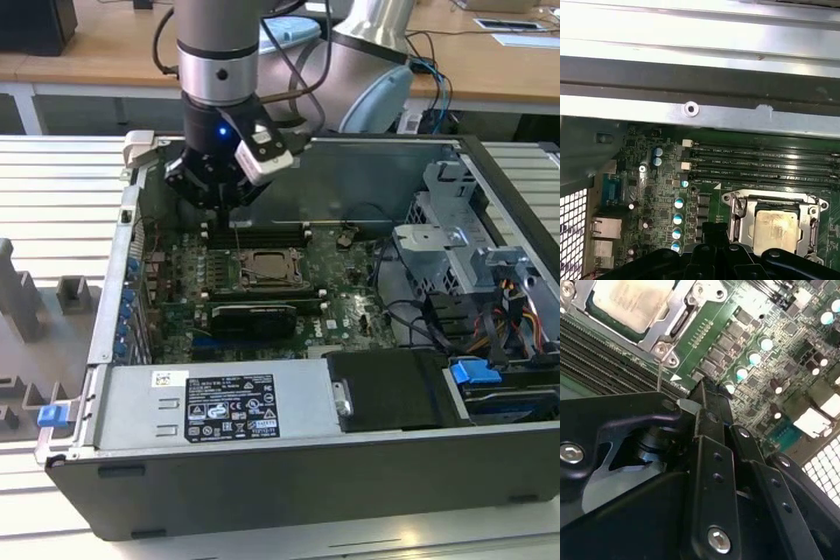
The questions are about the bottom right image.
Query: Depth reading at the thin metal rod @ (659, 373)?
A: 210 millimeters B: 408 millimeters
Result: A
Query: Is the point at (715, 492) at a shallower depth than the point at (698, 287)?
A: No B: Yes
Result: B
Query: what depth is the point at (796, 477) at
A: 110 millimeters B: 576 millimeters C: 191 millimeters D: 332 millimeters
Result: A
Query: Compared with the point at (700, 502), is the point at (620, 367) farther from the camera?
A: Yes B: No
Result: A
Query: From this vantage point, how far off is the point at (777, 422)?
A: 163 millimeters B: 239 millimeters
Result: B
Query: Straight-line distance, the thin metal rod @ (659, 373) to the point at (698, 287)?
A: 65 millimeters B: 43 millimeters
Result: A
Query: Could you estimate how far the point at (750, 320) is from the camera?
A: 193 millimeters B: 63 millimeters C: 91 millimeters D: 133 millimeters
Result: A
